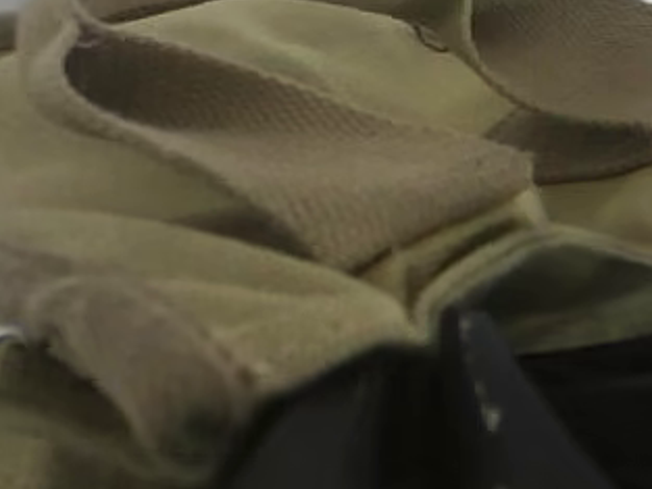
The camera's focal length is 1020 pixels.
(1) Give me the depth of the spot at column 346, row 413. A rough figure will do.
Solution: 9 centimetres
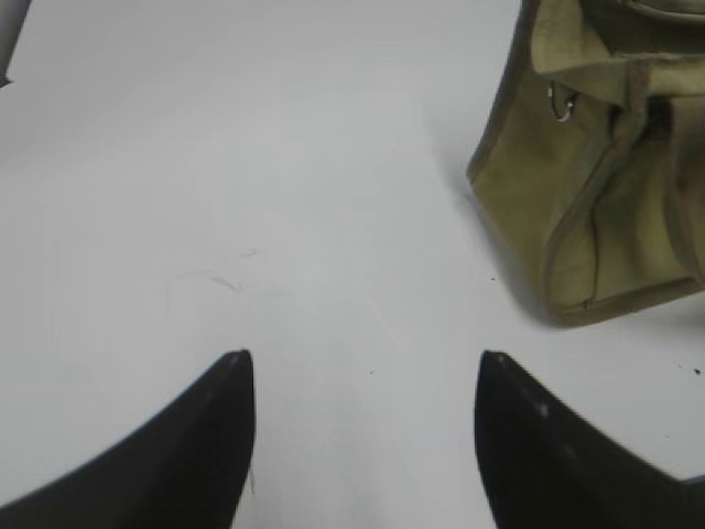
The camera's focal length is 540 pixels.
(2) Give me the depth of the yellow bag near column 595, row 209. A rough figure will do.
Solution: 33 centimetres
